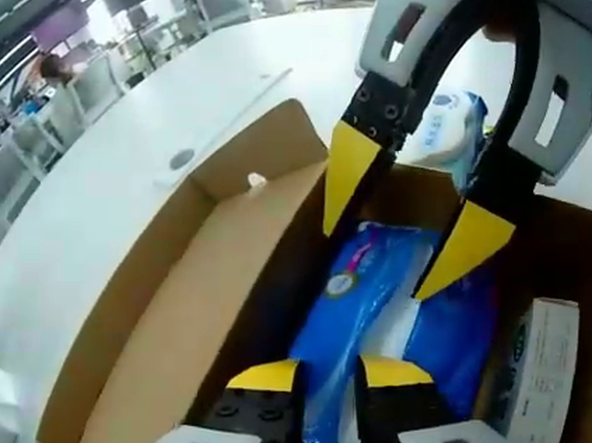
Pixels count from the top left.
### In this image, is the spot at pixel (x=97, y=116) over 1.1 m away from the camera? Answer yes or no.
yes

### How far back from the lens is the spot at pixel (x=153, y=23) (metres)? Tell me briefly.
Estimated at 2.853 m.

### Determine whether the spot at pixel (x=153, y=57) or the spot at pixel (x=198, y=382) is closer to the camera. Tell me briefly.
Should be the spot at pixel (x=198, y=382).

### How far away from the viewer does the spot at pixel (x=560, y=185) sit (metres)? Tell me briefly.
Roughly 0.190 m from the viewpoint.

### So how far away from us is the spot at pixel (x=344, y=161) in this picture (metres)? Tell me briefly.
About 0.108 m from the camera.

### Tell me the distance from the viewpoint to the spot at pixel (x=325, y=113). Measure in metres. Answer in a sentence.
The spot at pixel (x=325, y=113) sits about 0.338 m away.

